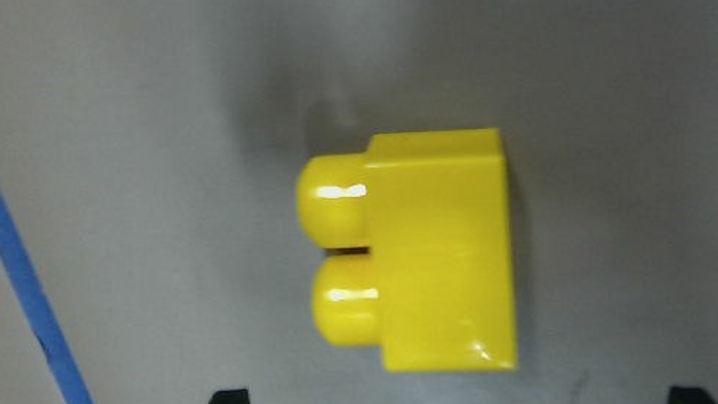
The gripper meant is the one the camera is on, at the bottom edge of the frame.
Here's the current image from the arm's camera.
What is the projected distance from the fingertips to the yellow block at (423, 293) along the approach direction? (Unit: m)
0.025
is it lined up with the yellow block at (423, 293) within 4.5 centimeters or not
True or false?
true
